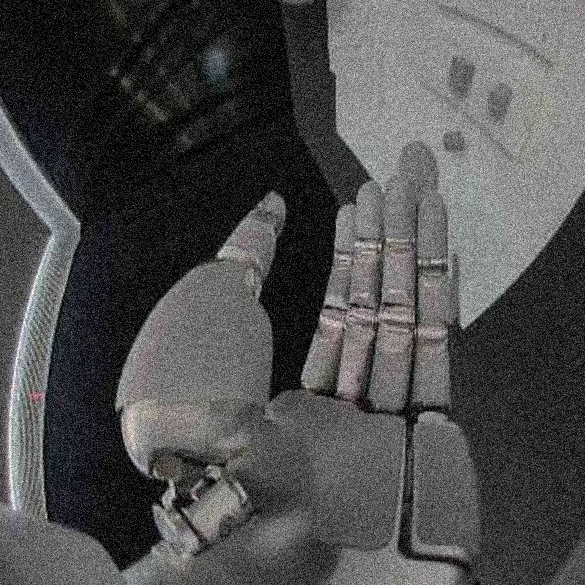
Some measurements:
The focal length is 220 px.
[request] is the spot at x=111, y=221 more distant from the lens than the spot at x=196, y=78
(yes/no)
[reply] yes
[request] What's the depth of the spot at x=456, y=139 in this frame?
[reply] 12.6 centimetres
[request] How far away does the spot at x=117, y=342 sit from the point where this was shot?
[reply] 83.7 centimetres
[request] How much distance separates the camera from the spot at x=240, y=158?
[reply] 112.4 centimetres
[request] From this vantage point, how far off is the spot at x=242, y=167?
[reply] 108.8 centimetres
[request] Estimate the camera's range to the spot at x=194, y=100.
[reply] 98.3 centimetres
